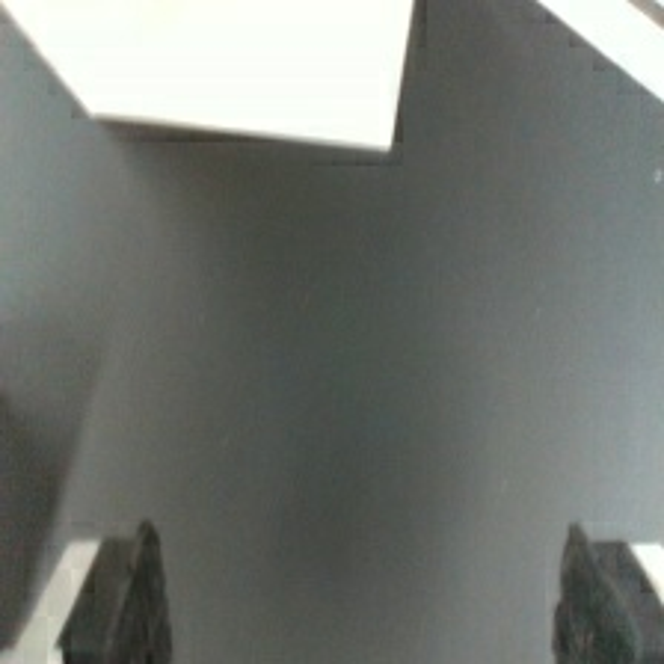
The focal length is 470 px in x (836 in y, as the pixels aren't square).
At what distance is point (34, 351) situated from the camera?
15.9 cm

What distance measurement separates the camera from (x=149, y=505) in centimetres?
15.3

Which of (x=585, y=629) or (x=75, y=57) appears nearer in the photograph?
(x=585, y=629)

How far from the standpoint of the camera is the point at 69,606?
0.067 metres

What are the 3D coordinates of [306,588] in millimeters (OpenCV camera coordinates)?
(-9, 46, 148)

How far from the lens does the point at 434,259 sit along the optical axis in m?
0.156

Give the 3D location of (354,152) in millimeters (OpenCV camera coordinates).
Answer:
(6, -34, 161)

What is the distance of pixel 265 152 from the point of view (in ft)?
0.531

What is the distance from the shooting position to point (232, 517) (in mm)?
151

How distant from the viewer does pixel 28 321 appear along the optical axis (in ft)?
0.524

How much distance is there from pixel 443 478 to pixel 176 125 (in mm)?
113

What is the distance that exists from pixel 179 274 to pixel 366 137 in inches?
2.70

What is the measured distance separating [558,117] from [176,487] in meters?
0.145

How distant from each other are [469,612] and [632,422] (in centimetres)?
6.2

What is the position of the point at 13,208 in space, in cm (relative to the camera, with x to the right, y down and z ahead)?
(-11.3, -2.3, 16.3)

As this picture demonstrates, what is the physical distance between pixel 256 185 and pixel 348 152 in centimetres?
3.2

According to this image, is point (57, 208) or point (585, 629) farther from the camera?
point (57, 208)

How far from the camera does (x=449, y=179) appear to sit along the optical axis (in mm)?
158

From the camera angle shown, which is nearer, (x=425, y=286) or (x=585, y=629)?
(x=585, y=629)

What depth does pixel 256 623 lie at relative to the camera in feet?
0.484
